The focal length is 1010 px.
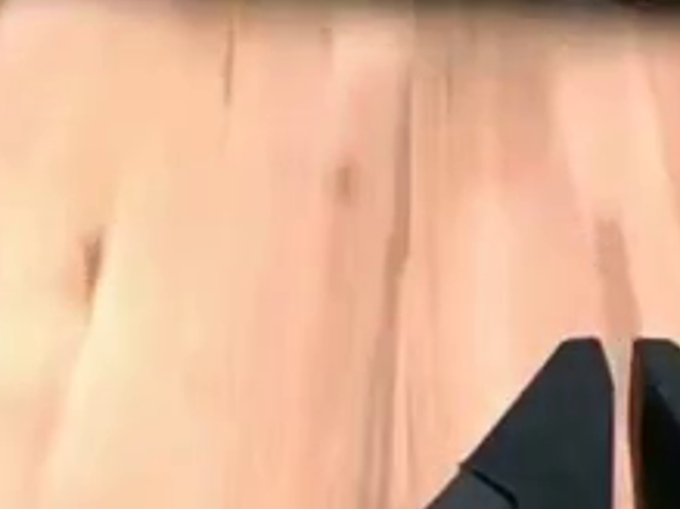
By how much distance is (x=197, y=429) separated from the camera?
0.399m

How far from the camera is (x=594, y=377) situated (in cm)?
9.1

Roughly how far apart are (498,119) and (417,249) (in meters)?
0.101

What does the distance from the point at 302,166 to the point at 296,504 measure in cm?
17.6

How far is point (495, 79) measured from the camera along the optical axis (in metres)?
0.539

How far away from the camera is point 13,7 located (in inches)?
22.25

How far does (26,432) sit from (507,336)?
0.626 ft

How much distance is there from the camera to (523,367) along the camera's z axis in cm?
41.8

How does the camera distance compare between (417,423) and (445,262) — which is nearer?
(417,423)

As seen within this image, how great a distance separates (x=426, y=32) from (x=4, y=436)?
0.307 m

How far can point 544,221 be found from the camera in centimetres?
47.3

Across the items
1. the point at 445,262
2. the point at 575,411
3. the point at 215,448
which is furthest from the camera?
the point at 445,262

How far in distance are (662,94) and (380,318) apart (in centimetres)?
22.2

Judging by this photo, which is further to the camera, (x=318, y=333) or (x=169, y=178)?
(x=169, y=178)

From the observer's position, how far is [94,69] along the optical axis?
21.01 inches

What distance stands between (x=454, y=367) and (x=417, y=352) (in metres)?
0.017

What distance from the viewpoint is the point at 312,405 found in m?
0.407

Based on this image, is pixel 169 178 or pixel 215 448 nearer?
pixel 215 448

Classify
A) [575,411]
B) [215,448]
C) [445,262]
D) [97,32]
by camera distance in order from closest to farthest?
[575,411]
[215,448]
[445,262]
[97,32]

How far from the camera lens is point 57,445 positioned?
39.6cm

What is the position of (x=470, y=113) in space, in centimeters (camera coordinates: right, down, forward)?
(6.9, -7.4, 52.1)

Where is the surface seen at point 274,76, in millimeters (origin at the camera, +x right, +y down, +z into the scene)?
(-32, -93, 535)

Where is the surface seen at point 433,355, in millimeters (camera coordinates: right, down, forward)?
(40, 42, 422)
